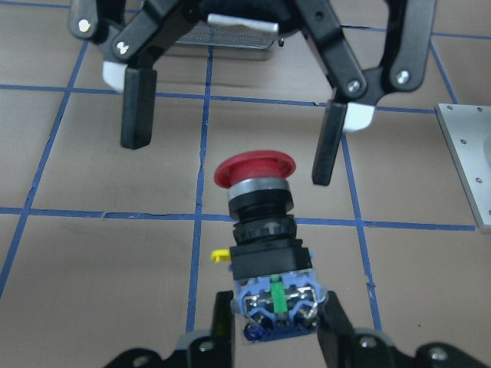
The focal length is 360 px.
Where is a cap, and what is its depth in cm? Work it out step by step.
Location: (255, 166)
Opposite edges: (214, 174), (293, 160)
Apparent size = sqrt((293 - 214)^2 + (174 - 160)^2) = 80 px
Physical size: about 3.9 cm
Distance from the camera = focal length * physical size / apparent size = 360 * 3.9 / 80 = 17.6 cm
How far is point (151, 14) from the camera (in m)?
0.143
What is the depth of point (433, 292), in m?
0.461
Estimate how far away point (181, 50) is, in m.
0.609
